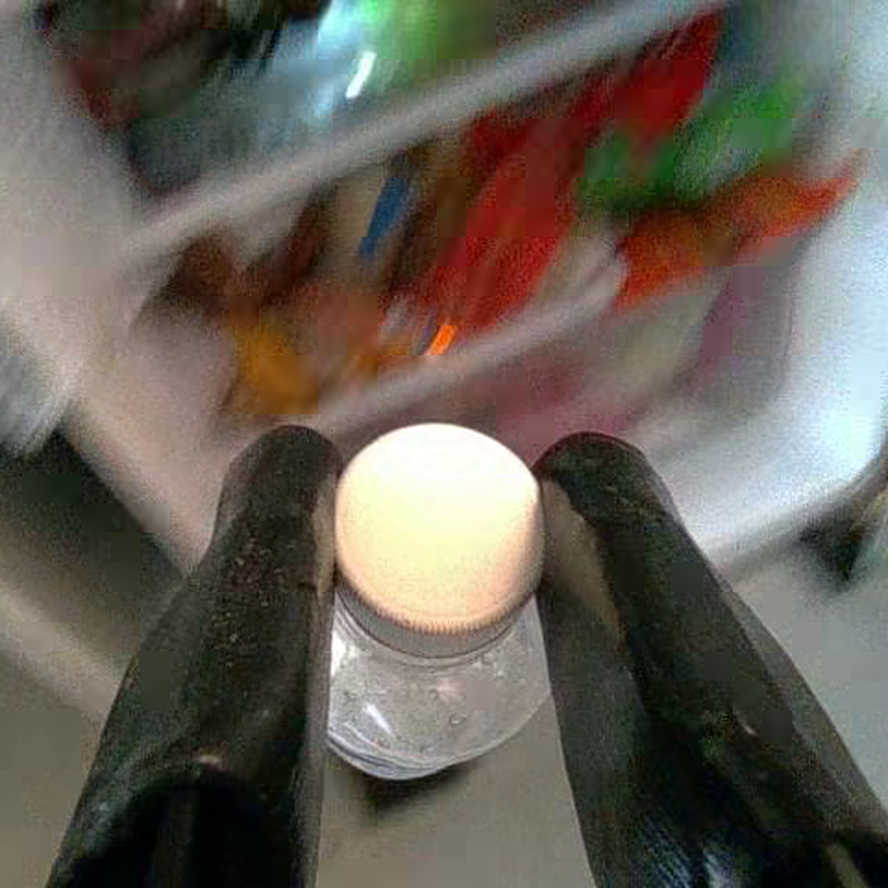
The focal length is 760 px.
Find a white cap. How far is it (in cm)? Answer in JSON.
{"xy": [437, 500], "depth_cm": 9.2}
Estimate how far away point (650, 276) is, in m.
0.41
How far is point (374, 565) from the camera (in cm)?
8.9
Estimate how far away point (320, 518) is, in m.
0.08
